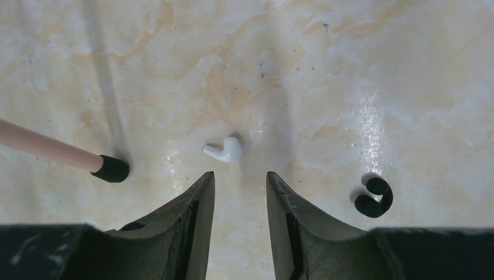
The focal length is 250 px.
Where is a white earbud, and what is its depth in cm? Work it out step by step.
Position in the image: (229, 156)
Opposite edges: (211, 156), (240, 146)
Size in the image = √((240 − 211)² + (156 − 146)²) = 31 px
True size ≈ 2.3 cm
Distance from the camera = focal length × true size ÷ size in the image = 250 × 2.3 ÷ 31 = 18.5 cm
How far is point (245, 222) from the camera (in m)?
0.200
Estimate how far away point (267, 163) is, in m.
0.189
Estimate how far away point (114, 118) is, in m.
0.213
